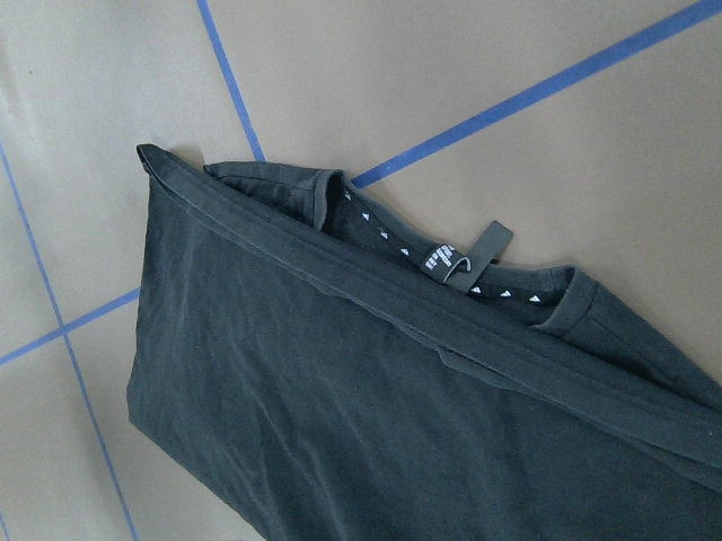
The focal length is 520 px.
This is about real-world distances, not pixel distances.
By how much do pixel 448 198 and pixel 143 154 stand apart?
29.6 cm

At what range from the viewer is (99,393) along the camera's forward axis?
2.090 feet

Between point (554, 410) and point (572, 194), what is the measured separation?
0.140 m

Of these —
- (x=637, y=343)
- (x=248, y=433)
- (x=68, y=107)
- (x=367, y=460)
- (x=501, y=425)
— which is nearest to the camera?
(x=637, y=343)

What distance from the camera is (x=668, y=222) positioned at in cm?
28.8

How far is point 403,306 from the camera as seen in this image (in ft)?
1.209

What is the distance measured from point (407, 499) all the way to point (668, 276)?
25.5 cm

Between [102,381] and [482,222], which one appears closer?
[482,222]

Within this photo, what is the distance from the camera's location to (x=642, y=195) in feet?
0.960

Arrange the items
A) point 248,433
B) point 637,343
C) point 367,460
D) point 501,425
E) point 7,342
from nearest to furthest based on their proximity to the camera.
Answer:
point 637,343 → point 501,425 → point 367,460 → point 248,433 → point 7,342

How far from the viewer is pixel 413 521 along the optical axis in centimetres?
41.3

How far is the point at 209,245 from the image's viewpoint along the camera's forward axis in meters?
0.481

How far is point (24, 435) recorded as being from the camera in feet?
2.524

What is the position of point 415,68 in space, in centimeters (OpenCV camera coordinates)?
(3.5, -13.4, 34.8)

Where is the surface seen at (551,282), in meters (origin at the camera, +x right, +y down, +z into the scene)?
(0.116, 0.008, 0.320)

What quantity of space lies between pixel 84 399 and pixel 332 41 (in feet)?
1.791

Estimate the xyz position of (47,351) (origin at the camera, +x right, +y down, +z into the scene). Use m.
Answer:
(-0.415, 0.109, 0.688)

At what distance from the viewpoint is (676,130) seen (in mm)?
280

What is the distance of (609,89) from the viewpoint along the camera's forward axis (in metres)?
0.293

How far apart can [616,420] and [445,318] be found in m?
0.119

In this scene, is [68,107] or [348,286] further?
[68,107]

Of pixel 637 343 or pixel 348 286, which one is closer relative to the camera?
pixel 637 343

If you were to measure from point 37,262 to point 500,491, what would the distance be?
61.2cm
